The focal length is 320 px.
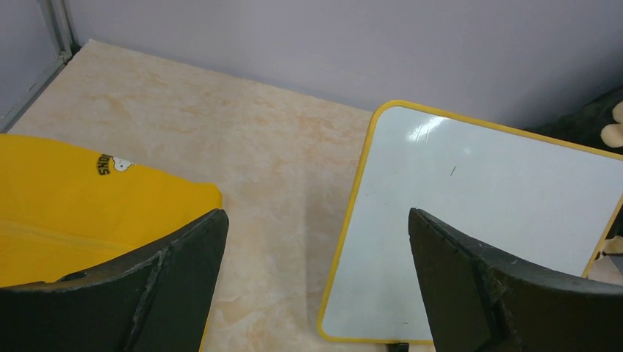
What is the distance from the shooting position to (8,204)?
0.301 meters

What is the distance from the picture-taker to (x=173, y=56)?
2.035 ft

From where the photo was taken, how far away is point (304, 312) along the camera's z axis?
396mm

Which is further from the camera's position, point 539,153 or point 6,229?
point 539,153

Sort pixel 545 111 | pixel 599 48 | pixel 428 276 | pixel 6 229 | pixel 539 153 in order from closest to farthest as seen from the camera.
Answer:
pixel 428 276 < pixel 6 229 < pixel 539 153 < pixel 599 48 < pixel 545 111

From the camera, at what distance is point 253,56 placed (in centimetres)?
62.7

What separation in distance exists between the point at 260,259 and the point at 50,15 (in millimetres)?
545

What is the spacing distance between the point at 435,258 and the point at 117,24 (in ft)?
2.233

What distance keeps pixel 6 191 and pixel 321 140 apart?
44.3 centimetres

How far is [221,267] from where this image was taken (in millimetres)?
398

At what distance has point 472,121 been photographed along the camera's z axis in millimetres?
316

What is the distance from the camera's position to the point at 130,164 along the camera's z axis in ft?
1.270

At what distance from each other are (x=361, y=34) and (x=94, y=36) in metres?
0.498

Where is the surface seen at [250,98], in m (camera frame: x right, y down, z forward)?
(-0.129, -0.152, 0.621)

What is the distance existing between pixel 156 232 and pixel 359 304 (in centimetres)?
24.2

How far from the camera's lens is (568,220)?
1.242ft

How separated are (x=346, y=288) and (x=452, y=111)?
568mm

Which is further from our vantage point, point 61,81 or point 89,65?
point 89,65

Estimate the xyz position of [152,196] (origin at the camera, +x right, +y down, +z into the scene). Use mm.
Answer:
(-194, 24, 373)

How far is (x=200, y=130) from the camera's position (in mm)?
530

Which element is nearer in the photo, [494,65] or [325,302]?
[325,302]

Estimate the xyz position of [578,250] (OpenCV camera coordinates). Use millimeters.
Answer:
(332, 94, 397)

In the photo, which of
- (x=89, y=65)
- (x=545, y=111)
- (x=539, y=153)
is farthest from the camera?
(x=545, y=111)
